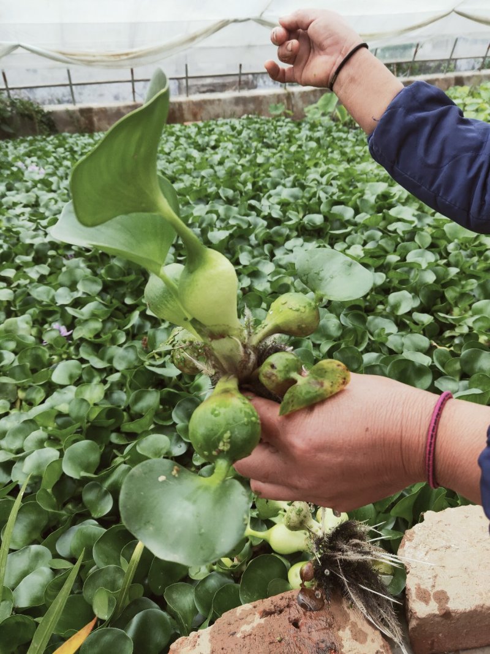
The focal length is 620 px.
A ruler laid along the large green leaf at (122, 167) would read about 8.0 cm.
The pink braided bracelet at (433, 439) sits 37.4 cm from the camera.
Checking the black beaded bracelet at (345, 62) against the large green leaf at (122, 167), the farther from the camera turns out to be the black beaded bracelet.
